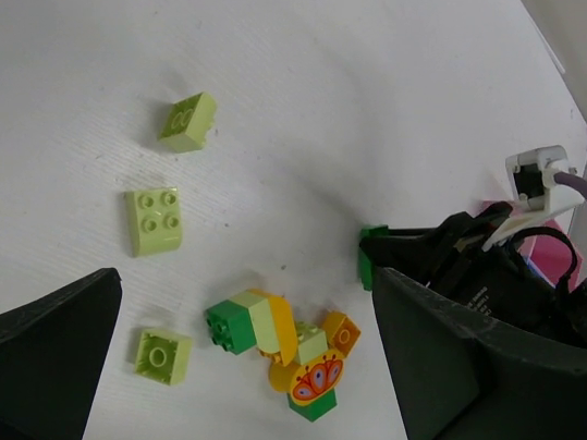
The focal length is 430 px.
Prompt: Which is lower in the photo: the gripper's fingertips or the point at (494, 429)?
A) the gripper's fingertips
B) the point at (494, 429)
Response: B

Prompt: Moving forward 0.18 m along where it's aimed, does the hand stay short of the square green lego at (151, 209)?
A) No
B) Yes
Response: A

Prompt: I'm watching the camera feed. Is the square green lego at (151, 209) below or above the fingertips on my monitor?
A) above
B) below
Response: A

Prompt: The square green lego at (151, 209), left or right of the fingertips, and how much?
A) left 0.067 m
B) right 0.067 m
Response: A

